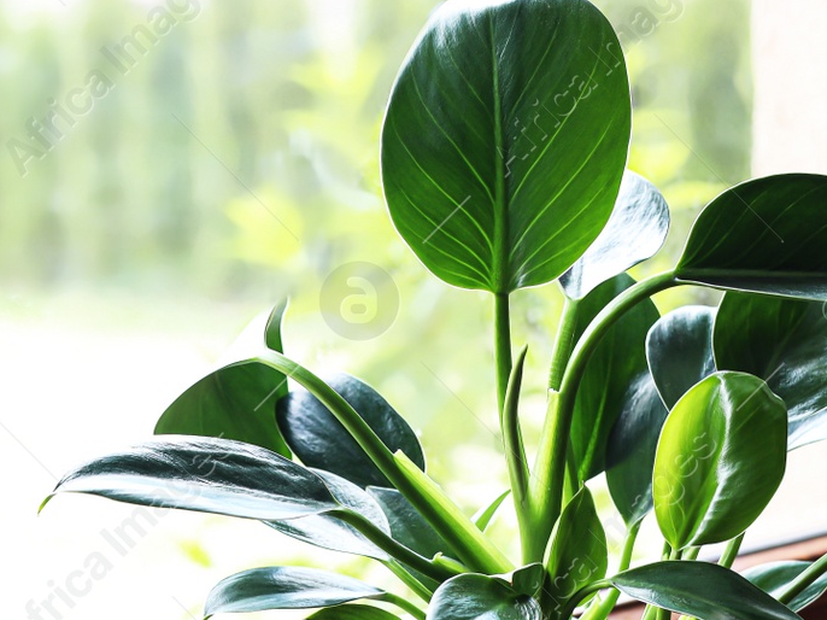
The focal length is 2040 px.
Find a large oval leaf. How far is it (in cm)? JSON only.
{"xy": [826, 246], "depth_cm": 70.6}
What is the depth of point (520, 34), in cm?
70.3
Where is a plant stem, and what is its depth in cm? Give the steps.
Location: (572, 385)
Edges: (533, 508), (649, 276)
Size in the image = √((649 − 533)² + (508 − 276)²) = 259 px
Physical size ≈ 9.8 cm
Distance = focal length × physical size ÷ size in the image = 2040 × 9.8 ÷ 259 = 77.2 cm
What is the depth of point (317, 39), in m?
0.954
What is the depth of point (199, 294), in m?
0.943
